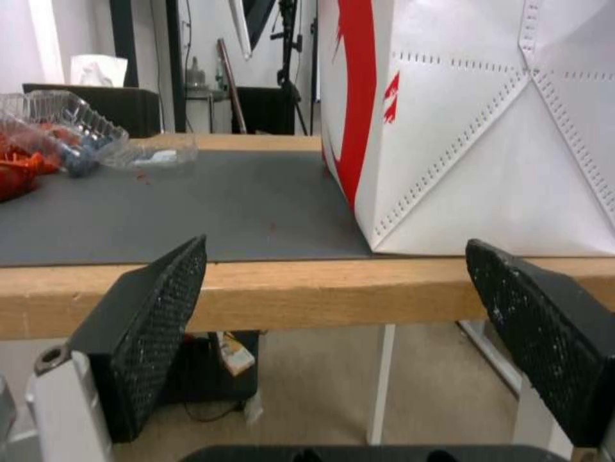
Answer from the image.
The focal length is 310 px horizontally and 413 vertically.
Give the depth of the surface at (182,122) relative to the camera. (Unit: cm) Number only.
141.8
What's the distance from my viewpoint to the surface at (152,297)? (Unit: cm) Number only.
8.3
I'm wondering how far the surface at (442,266) is from the surface at (182,122). (Unit: cm) Number only.
144.3
What's the camera depth reading for the surface at (410,153)? (Unit: cm) Number only.
19.7
How far back from the lens is the surface at (545,51)? (Unit: cm) Number only.
18.9
Tell me how much more distant the surface at (230,185) is than the surface at (50,240). (Unit: cm) Number only.
13.4
